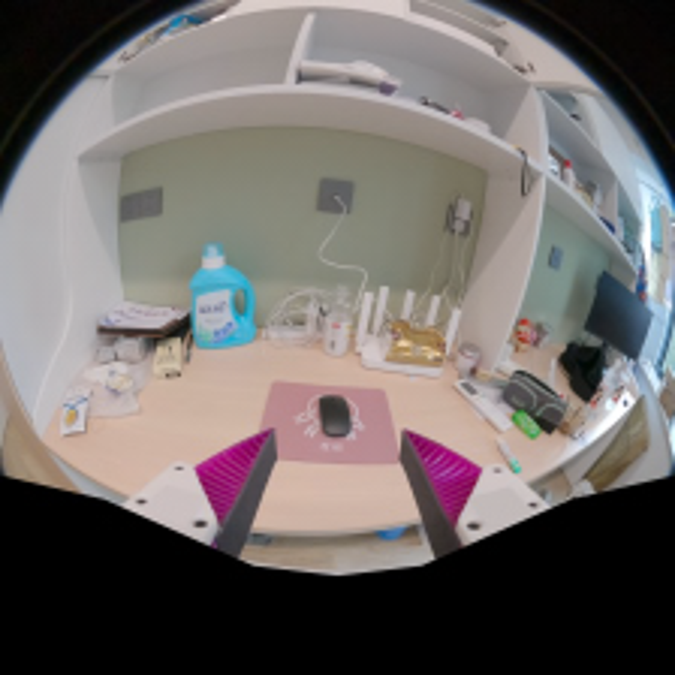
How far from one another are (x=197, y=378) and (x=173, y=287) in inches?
13.40

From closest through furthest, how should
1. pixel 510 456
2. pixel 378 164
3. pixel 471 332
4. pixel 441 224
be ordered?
pixel 510 456, pixel 378 164, pixel 441 224, pixel 471 332

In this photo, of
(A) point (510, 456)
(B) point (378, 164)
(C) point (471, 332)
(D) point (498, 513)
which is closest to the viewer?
(D) point (498, 513)

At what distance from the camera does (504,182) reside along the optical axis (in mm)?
540

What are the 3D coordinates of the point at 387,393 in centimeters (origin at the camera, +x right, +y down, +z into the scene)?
(11.5, 13.2, 60.0)

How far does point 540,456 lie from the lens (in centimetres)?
41.9

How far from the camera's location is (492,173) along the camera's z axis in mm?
583

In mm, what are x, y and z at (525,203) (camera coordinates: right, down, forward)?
(483, -343, 476)

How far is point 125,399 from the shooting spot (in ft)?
1.36

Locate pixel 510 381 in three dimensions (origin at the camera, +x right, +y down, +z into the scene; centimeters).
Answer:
(44.2, 11.4, 56.2)

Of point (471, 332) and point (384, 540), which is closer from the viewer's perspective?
point (471, 332)

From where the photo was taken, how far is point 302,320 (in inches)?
31.36

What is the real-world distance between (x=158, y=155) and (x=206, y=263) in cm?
42.5

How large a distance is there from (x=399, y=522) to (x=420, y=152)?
85.7 centimetres

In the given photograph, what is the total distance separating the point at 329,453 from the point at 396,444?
0.424 feet

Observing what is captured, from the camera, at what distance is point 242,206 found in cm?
61.8

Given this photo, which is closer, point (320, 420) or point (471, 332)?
point (320, 420)

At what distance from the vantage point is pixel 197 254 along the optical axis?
66.3cm

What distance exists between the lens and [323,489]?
36.9cm

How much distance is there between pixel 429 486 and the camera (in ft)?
0.30

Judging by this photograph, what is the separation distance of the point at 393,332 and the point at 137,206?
2.815 ft

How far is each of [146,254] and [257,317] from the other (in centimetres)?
43.5
